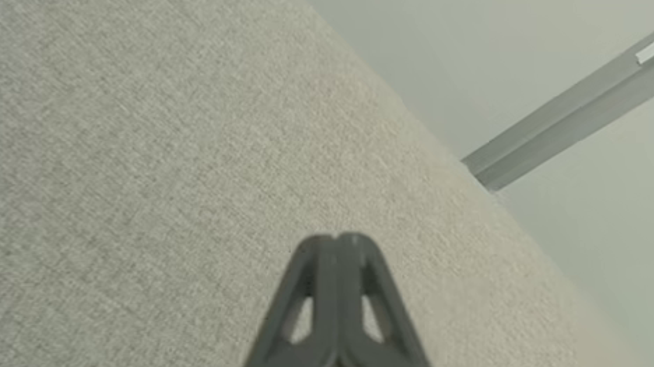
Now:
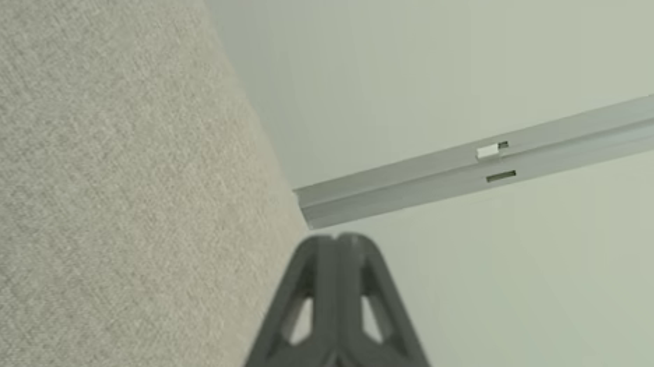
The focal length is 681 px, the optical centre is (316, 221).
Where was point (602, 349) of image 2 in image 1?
out of view
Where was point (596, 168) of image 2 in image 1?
out of view
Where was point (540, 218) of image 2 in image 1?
out of view
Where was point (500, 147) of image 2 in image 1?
out of view
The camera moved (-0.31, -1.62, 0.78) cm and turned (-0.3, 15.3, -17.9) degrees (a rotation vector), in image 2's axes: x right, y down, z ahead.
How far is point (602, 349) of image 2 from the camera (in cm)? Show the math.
Same point in image 1: out of view, so can't triangulate
Depth ≈ 82.3 cm
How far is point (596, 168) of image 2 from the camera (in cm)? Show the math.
Same point in image 1: out of view, so can't triangulate
Depth ≈ 68.8 cm
